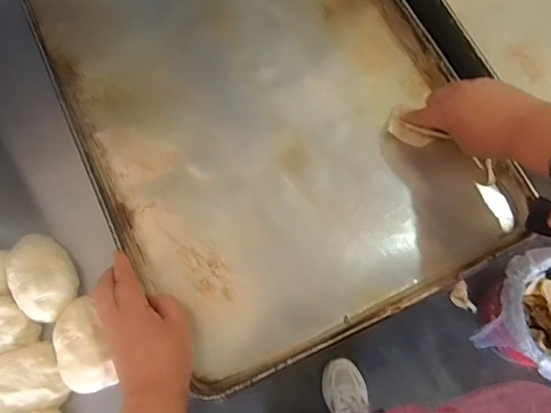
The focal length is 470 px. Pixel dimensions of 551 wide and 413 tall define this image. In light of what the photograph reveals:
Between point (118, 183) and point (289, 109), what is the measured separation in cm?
20.9

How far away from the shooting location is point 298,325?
1.542 feet

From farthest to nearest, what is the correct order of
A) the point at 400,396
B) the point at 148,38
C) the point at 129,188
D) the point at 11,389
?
the point at 400,396
the point at 148,38
the point at 129,188
the point at 11,389

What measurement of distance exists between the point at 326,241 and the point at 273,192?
78mm

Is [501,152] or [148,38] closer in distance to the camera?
[501,152]

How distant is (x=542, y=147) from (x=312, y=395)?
96.9 cm

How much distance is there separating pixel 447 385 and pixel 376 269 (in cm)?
89.9

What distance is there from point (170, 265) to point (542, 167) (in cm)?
35.2

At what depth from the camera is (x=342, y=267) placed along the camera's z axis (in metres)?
0.488

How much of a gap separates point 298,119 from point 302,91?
0.117ft

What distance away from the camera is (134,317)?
0.402 metres

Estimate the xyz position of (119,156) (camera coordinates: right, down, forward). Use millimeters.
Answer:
(-174, -55, 509)

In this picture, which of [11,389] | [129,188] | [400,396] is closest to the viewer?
[11,389]

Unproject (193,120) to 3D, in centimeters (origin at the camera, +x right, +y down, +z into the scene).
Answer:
(-9.5, -10.0, 52.9)

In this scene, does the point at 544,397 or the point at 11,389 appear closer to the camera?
the point at 11,389

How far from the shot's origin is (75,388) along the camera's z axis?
0.437m

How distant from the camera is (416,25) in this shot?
53.6cm

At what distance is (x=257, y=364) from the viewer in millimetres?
453

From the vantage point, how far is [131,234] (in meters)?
0.485

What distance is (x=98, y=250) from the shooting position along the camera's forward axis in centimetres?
53.3

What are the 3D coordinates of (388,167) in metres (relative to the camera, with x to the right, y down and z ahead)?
(0.121, -0.043, 0.510)

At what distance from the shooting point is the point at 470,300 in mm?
1277
